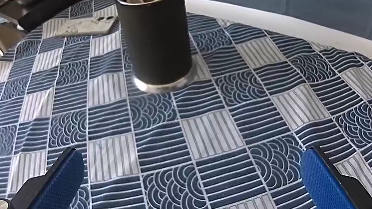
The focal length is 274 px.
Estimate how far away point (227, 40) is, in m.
0.551
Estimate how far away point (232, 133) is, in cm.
37.9
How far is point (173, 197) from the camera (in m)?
0.314
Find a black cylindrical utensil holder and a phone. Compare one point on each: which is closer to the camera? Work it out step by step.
Black cylindrical utensil holder: at (156, 40), depth ≈ 40.0 cm
Phone: at (88, 28), depth ≈ 64.4 cm
Depths: 40.0 < 64.4
Closer: black cylindrical utensil holder
